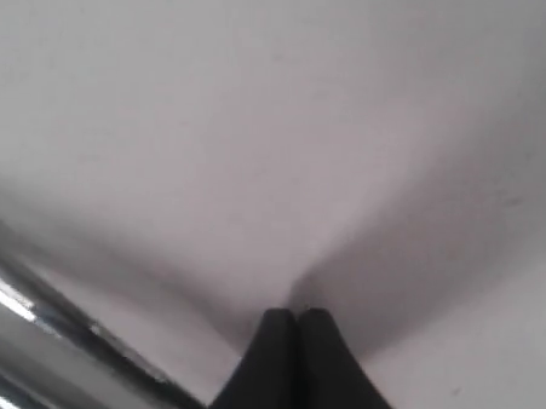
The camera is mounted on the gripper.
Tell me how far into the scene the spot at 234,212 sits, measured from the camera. 0.122 m
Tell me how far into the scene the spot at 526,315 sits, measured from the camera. 0.137 m
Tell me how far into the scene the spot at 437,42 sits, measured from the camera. 0.126 m
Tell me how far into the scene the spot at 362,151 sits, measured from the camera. 0.126 m
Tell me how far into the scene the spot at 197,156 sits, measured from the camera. 0.120 m
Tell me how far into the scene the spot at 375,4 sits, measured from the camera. 0.123 m
